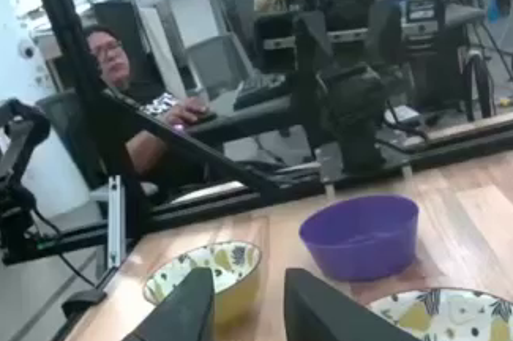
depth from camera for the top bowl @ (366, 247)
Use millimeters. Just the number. 466
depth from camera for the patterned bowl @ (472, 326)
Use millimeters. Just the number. 323
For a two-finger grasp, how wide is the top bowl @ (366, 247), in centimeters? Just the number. 11.1
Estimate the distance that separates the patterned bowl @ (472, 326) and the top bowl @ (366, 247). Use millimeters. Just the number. 149
